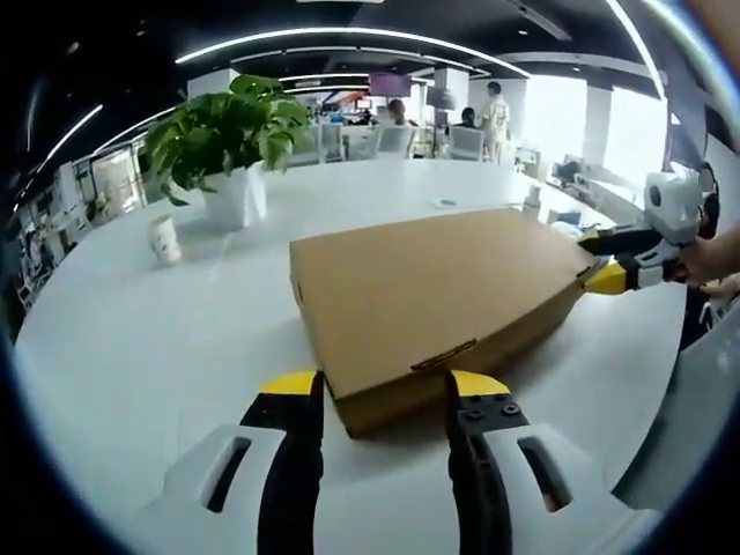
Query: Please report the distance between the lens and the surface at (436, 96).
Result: About 307.1 cm.
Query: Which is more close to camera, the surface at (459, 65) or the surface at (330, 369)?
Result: The surface at (330, 369).
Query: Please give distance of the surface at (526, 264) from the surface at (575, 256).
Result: About 8.3 cm.
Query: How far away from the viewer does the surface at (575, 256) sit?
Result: About 19.3 cm.
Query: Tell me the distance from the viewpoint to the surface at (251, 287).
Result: About 29.7 cm.
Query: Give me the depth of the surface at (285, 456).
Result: About 4.9 cm.
